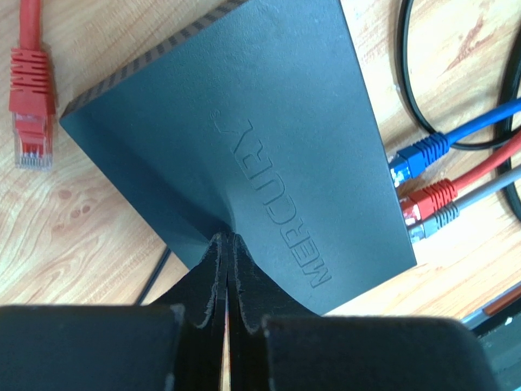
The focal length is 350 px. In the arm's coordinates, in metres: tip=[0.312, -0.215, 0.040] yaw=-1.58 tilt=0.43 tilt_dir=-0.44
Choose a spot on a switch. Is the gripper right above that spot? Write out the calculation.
Switch: at (269, 123)
Where the gripper would land: (216, 208)
Error right in the image: about 0.016 m
Error up in the image: about 0.050 m
Image right, in the arm's axes = (cos(yaw), sin(yaw)) = (cos(-1.58), sin(-1.58)) = (-0.009, -1.000)
Image up, in the arm's axes = (-sin(yaw), cos(yaw)) = (1.000, -0.009)
Move = error right * image right + error up * image up = 0.016 * (-0.009, -1.000) + 0.050 * (1.000, -0.009) = (0.050, -0.016) m
New position = tip + move = (0.312, -0.215) + (0.050, -0.016) = (0.362, -0.231) m
Distance to move = sqrt(0.050^2 + (-0.016)^2) = 0.052 m
Lined up (within 0.02 m)? 0.052 >= 0.02, so no
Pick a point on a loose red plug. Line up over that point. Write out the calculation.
Loose red plug: at (31, 106)
Where the gripper would land: (216, 208)
Error right in the image: about -0.070 m
Error up in the image: about 0.055 m
Image right, in the arm's axes = (cos(yaw), sin(yaw)) = (cos(-1.58), sin(-1.58)) = (-0.009, -1.000)
Image up, in the arm's axes = (-sin(yaw), cos(yaw)) = (1.000, -0.009)
Move = error right * image right + error up * image up = -0.070 * (-0.009, -1.000) + 0.055 * (1.000, -0.009) = (0.056, 0.070) m
New position = tip + move = (0.312, -0.215) + (0.056, 0.070) = (0.368, -0.145) m
Distance to move = sqrt(0.056^2 + 0.070^2) = 0.090 m
Lined up to begin with (within 0.02 m)? 0.090 >= 0.02, so no
